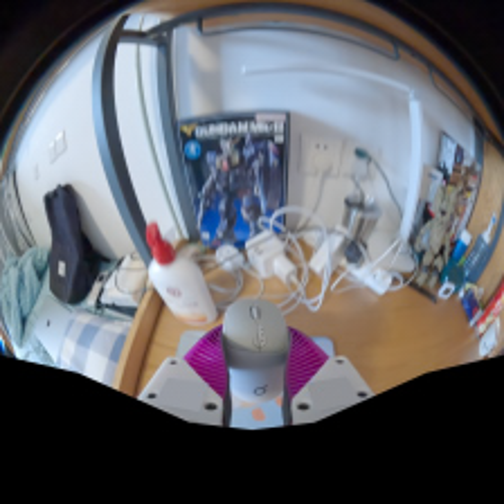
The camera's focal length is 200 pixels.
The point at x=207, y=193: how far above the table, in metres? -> 0.153 meters
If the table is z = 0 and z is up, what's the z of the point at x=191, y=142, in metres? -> 0.258 meters
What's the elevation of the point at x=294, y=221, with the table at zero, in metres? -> 0.044 meters
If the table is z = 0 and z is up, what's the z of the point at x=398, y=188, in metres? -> 0.159 meters
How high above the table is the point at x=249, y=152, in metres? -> 0.230 meters
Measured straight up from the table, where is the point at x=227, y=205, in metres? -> 0.125 meters
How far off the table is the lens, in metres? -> 0.316 meters
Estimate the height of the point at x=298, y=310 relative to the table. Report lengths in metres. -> 0.000 meters
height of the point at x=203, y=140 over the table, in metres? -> 0.259 meters
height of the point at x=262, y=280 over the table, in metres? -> 0.000 meters
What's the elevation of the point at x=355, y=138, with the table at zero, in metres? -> 0.257 meters
